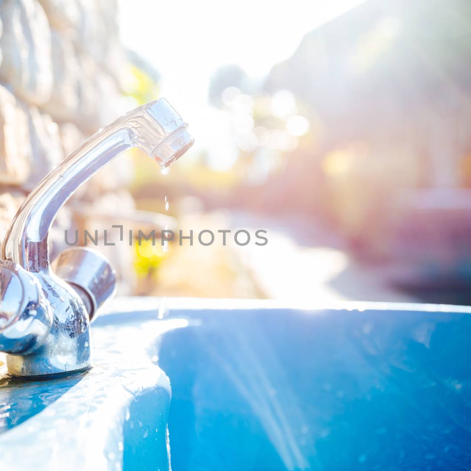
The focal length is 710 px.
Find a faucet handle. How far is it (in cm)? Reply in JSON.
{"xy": [3, 308], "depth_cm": 37.2}
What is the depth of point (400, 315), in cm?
51.2
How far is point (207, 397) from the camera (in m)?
0.498
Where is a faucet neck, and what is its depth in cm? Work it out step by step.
Pixel: (83, 165)
Endpoints: (3, 249), (172, 109)
Size in the image = √((172 - 3)² + (249 - 109)²) = 219 px
Real size ≈ 13.4 cm
Distance from the camera = focal length × real size / size in the image = 710 × 13.4 / 219 = 43.4 cm
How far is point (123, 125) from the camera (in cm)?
42.7
